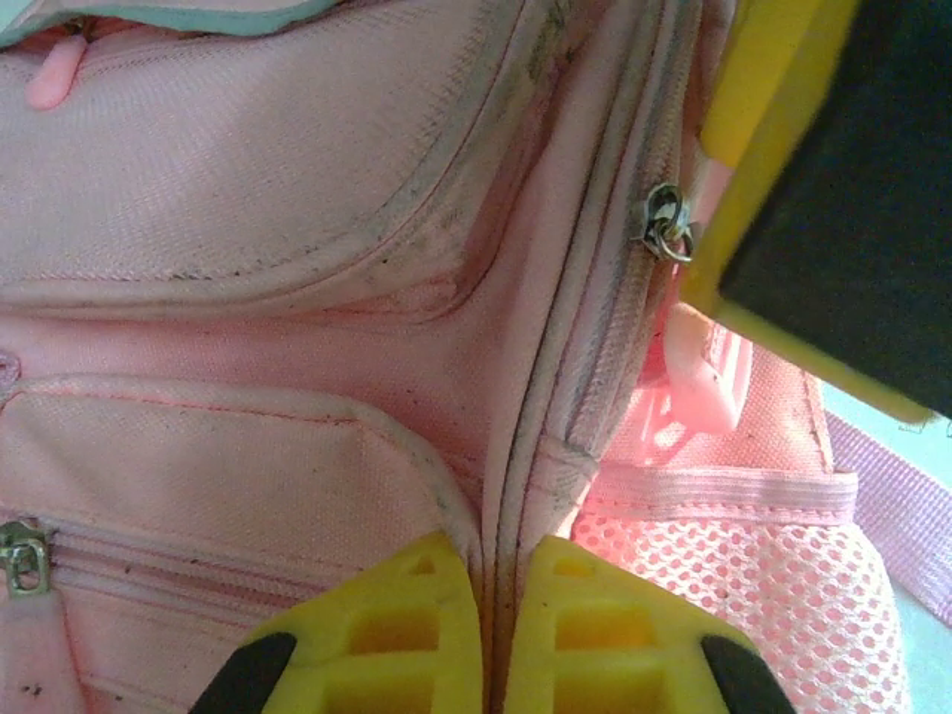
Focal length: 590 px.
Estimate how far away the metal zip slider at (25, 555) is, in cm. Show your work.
Real size ≈ 1.5 cm
Opposite edges: (25, 522), (25, 597)
Size in the image = 597 - 522 = 75 px
Depth = focal length * real size / size in the image = 590 * 1.5 / 75 = 11.8 cm
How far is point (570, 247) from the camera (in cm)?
9.6
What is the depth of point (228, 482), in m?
0.112
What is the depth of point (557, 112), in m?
0.105
